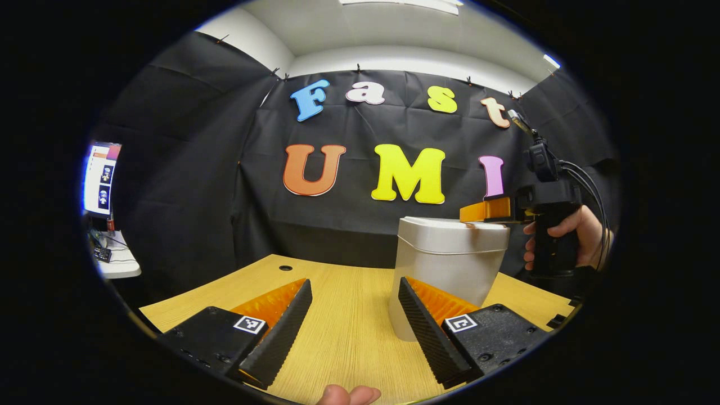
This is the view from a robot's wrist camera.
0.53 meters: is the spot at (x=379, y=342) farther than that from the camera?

No

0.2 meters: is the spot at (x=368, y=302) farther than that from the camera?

Yes

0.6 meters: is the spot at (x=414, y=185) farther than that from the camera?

Yes

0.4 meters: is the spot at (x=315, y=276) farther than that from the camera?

Yes

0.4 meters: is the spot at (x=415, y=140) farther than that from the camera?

Yes

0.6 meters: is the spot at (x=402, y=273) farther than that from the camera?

No

